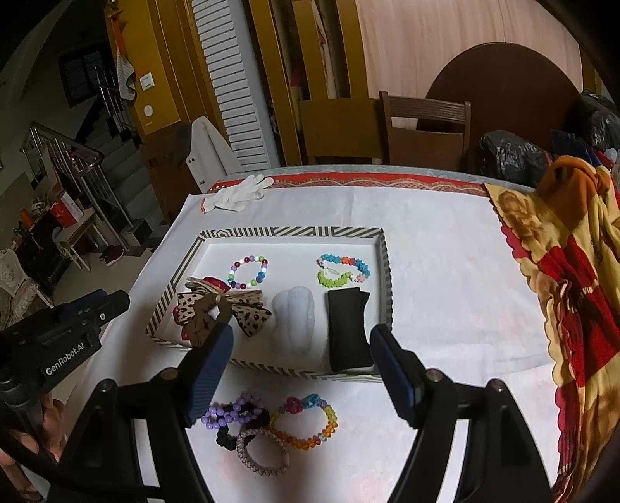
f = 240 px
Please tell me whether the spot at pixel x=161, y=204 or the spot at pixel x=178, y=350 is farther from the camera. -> The spot at pixel x=161, y=204.
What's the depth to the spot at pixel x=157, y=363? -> 28.8 centimeters.
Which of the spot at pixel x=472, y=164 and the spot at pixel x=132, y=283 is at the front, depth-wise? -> The spot at pixel x=472, y=164.
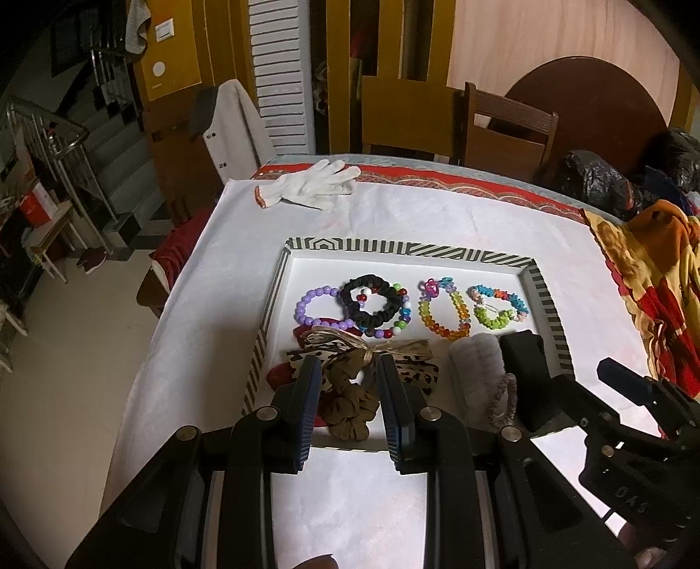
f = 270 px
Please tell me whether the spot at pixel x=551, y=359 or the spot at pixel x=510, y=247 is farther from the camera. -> The spot at pixel x=510, y=247.
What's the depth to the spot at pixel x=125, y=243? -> 145.7 centimeters.
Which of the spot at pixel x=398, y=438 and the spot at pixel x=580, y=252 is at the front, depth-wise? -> The spot at pixel x=398, y=438.
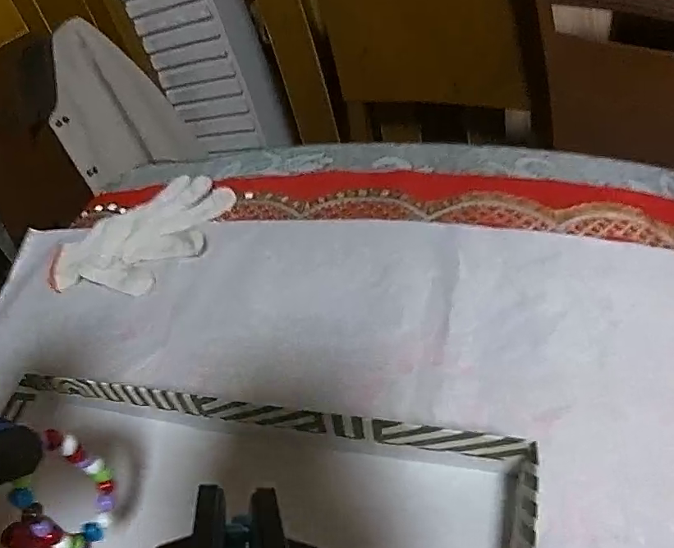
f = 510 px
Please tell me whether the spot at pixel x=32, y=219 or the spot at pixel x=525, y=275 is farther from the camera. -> The spot at pixel x=32, y=219.
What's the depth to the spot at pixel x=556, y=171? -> 42.6 centimeters.
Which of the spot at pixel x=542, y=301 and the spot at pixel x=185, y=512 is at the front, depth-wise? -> The spot at pixel x=185, y=512.
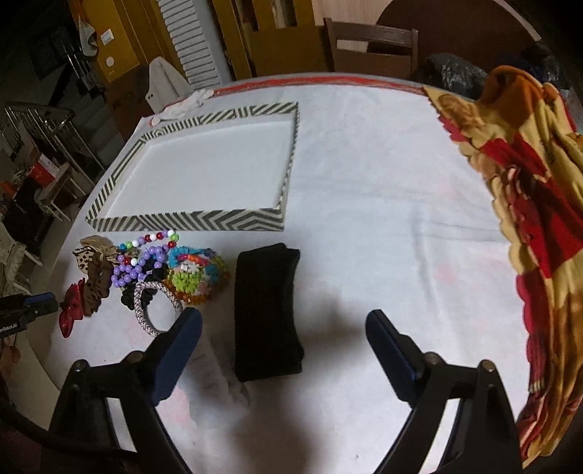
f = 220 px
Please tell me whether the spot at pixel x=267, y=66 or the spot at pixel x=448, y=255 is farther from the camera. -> The spot at pixel x=267, y=66.
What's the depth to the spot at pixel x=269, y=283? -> 17.3 centimeters.
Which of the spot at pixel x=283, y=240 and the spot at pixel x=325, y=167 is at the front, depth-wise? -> The spot at pixel x=283, y=240.
